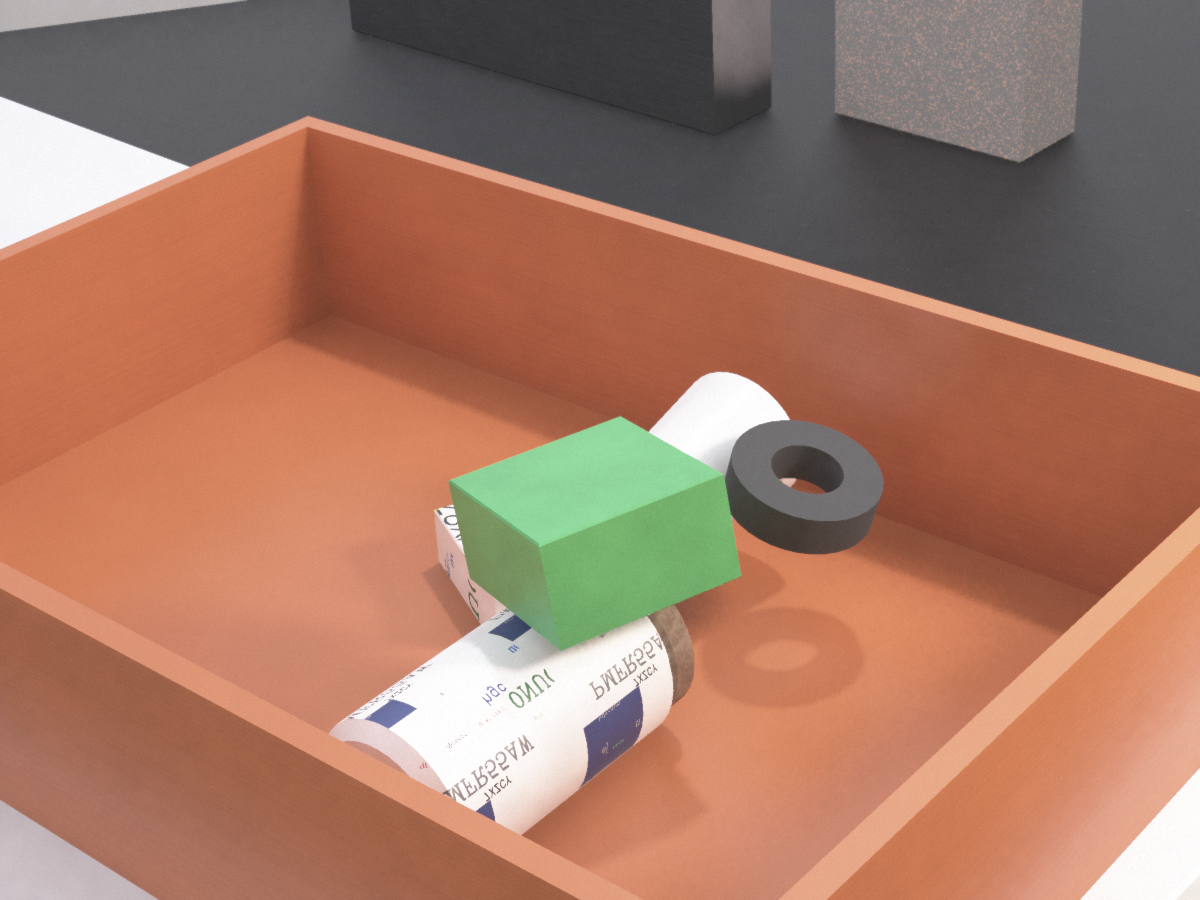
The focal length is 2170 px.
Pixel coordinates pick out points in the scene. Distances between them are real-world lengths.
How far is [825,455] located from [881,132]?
97.19 inches

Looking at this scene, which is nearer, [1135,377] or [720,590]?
[1135,377]

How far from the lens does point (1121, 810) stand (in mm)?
820

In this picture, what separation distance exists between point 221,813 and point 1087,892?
32.3 cm

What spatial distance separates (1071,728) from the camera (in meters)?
0.757

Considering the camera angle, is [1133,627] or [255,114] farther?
[255,114]

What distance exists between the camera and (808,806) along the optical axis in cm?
86.3

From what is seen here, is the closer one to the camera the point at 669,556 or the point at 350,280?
the point at 669,556

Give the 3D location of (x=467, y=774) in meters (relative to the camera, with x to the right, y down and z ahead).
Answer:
(-0.048, 0.119, 0.795)

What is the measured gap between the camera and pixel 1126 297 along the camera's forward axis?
2816 mm

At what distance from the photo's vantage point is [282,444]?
1.136 metres

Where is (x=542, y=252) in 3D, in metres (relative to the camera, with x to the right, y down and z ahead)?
(-0.030, -0.102, 1.124)

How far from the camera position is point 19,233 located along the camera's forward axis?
1.397m

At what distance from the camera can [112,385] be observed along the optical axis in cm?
115.2

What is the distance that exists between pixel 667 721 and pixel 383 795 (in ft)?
0.779

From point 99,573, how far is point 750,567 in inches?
12.21

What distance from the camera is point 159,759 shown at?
2.591ft

